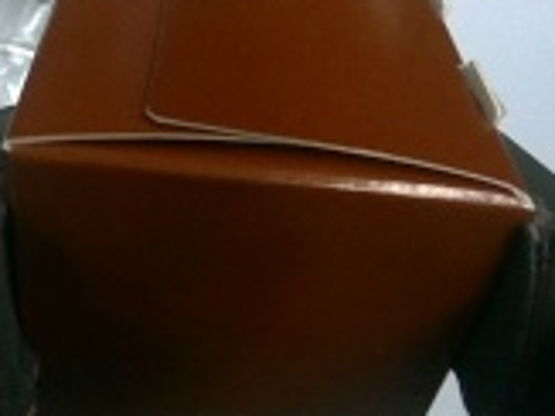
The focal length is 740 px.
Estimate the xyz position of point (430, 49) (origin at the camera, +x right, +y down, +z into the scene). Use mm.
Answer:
(19, -20, 97)

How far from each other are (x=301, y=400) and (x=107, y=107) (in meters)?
0.046

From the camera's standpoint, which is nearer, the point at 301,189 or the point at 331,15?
the point at 301,189

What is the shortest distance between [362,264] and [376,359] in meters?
0.016

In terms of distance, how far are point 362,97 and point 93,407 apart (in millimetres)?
53

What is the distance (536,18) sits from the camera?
1.022ft

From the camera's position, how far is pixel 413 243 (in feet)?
0.272

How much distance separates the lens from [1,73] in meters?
0.280

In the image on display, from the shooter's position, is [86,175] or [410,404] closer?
[86,175]

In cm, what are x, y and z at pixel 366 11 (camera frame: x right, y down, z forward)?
(1.2, -2.7, 10.2)

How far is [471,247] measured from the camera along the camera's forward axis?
8.4cm

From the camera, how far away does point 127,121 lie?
0.249ft

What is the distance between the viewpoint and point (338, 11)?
100 millimetres

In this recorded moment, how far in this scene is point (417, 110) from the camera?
0.284 feet

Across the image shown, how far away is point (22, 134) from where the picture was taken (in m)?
0.073

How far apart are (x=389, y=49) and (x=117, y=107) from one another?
3.7 cm

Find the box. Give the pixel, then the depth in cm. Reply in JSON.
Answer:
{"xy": [253, 124], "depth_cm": 7.9}
